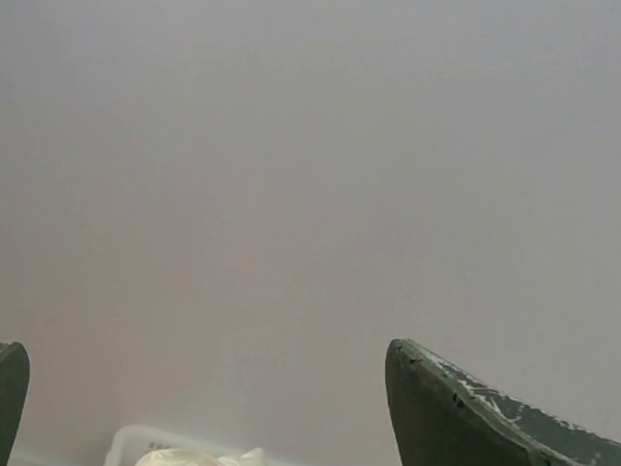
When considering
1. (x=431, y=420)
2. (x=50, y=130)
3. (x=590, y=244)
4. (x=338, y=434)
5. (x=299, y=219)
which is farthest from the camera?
(x=338, y=434)

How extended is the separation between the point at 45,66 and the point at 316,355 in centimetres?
46.1

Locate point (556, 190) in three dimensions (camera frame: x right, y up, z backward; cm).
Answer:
(27.5, 4.7, -72.3)

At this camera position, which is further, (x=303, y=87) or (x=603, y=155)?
(x=603, y=155)

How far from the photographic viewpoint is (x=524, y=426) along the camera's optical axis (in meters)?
0.094

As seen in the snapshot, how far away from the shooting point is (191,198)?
2.163 ft

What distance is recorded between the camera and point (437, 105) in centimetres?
66.3

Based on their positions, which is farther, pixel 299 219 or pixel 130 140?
pixel 299 219

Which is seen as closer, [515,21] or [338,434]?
[515,21]

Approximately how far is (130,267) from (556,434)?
2.092 feet

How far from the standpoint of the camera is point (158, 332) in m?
0.718

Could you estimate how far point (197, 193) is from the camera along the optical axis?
65.8 centimetres

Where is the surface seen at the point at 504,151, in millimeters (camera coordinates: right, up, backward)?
(210, 89, -695)

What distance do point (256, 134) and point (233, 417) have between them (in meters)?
0.380

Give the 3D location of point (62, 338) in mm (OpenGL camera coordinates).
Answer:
(-305, -129, -702)

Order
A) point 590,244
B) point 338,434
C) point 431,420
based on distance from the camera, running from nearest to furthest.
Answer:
point 431,420 → point 590,244 → point 338,434

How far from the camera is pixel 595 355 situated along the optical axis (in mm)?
829

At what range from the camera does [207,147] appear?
0.640 m

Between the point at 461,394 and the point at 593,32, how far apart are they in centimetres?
65.4

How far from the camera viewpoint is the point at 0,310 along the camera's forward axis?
0.676 metres

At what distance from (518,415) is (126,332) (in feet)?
2.203

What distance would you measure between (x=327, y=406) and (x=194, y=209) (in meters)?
0.327

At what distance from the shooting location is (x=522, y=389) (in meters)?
0.836
